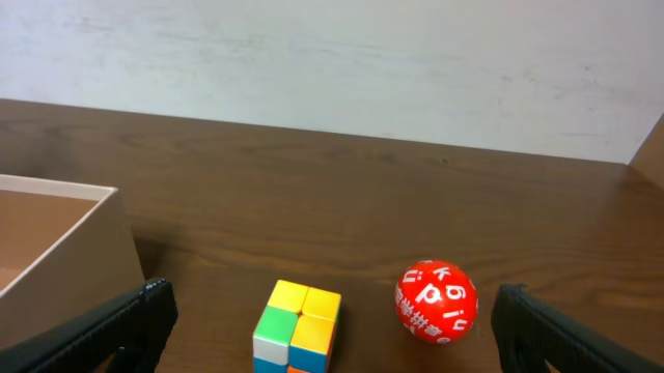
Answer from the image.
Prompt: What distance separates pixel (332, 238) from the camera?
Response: Roughly 370 millimeters from the viewpoint.

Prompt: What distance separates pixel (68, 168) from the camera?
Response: Roughly 440 millimeters from the viewpoint.

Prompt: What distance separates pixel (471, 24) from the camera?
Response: Roughly 513 millimeters from the viewpoint.

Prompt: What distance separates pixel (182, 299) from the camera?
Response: Roughly 286 millimeters from the viewpoint.

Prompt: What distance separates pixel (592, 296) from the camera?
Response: Roughly 333 millimeters from the viewpoint.

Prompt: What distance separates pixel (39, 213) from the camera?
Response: Roughly 250 millimeters from the viewpoint.

